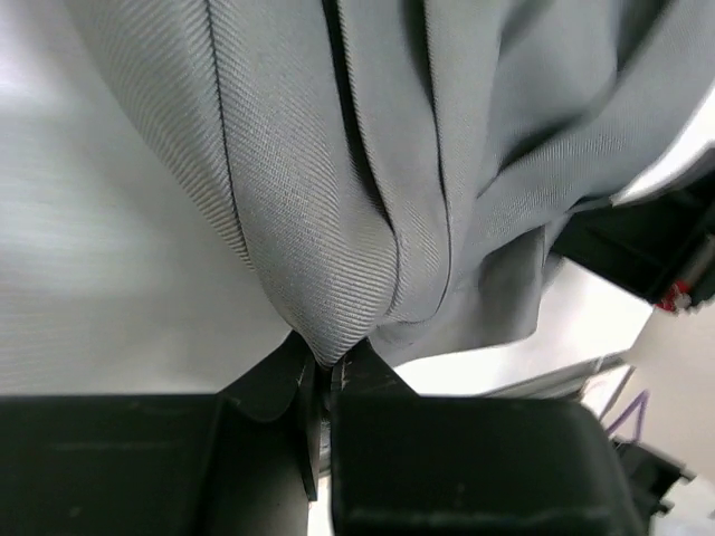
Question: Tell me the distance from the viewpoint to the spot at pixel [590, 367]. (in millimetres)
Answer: 611 mm.

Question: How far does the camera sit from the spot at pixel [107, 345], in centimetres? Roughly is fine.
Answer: 16 cm.

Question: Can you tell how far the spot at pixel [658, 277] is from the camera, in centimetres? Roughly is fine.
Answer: 28 cm.

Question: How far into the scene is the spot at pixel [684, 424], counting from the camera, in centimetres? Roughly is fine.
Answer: 67 cm.

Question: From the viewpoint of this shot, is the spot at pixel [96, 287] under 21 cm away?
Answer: Yes.

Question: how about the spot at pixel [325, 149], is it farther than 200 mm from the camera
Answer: No.

